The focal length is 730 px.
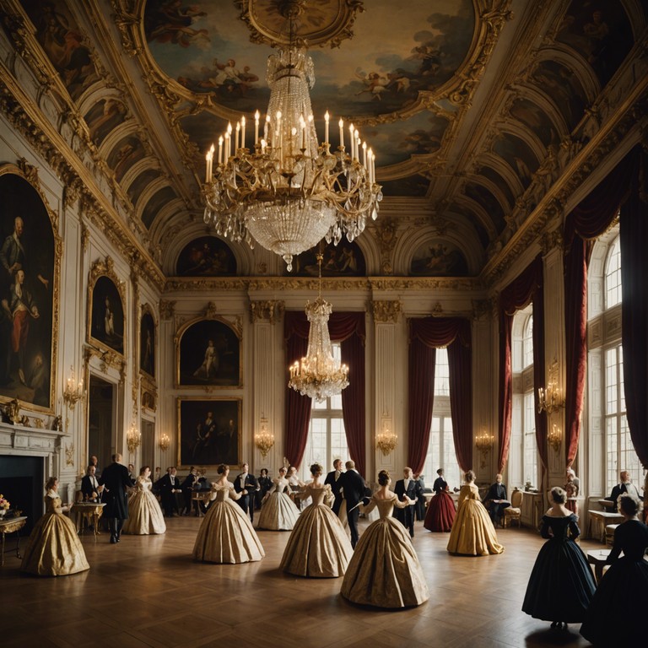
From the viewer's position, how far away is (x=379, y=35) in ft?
42.6

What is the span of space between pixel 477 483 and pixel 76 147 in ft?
46.1

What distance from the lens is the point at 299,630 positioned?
7.00 m

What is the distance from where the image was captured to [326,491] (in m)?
10.4

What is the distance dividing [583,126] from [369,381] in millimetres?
10642

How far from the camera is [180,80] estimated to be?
14.4 m

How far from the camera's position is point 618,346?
13.5 meters

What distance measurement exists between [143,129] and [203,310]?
290 inches

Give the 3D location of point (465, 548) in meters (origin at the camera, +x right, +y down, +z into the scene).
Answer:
(2.34, 3.72, 12.04)

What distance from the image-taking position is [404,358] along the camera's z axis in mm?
22016

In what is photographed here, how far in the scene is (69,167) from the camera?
1334 cm

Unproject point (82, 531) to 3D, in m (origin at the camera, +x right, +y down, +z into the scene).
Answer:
(-4.86, 4.16, 14.60)

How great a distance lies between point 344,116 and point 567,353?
7.11 metres

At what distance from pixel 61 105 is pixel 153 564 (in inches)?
318

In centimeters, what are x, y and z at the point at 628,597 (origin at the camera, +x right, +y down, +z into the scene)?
(257, 232, 615)

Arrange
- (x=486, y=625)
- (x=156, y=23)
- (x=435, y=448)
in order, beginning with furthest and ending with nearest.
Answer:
(x=435, y=448), (x=156, y=23), (x=486, y=625)

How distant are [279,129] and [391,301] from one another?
12.8m

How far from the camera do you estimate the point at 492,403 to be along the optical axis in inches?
837

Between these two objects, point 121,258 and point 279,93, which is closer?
point 279,93

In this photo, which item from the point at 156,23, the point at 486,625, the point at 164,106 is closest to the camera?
the point at 486,625

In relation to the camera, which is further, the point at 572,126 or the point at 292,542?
the point at 572,126

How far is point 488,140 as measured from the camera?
55.1 ft

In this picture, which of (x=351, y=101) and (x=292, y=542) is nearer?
(x=292, y=542)
